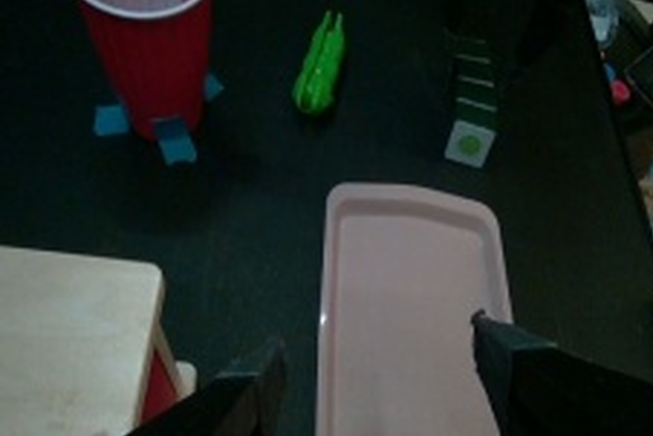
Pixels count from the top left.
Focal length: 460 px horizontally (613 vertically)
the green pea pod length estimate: 88 millimeters
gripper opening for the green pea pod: 30 millimeters
